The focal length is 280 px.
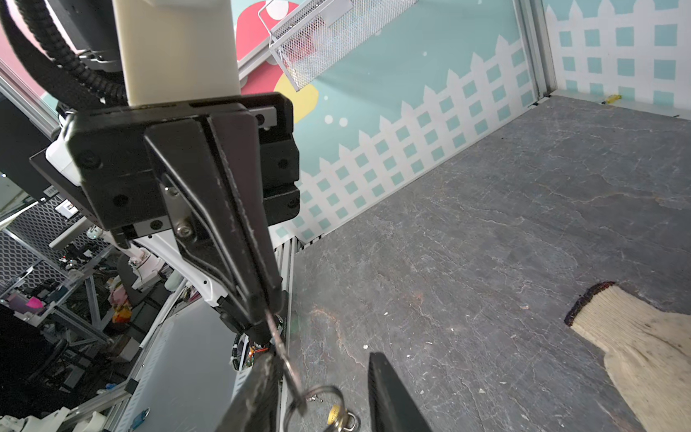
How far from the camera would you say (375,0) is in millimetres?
481

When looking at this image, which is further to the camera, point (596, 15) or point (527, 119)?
point (527, 119)

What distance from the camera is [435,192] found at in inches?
24.62

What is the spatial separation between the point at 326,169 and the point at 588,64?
0.578m

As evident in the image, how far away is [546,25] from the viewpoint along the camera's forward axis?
63.2 centimetres

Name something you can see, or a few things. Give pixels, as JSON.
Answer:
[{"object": "key ring", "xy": [322, 390]}]

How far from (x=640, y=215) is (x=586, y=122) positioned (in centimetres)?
23.7

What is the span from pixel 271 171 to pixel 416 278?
38.4 centimetres

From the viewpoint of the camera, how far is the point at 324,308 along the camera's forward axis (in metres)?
0.548

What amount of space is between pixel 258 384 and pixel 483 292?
401 millimetres

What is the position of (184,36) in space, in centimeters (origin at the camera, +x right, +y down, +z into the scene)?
(-6.4, -6.7, 10.5)

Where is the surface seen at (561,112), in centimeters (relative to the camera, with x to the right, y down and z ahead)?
(43.1, -19.5, 59.8)

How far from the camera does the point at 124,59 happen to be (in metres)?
0.102

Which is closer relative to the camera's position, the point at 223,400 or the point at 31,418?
the point at 223,400

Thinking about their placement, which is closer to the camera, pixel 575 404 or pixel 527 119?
pixel 575 404

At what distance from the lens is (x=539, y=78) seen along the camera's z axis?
2.284 ft

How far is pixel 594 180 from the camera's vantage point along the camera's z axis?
44.8cm

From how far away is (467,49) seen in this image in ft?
2.171
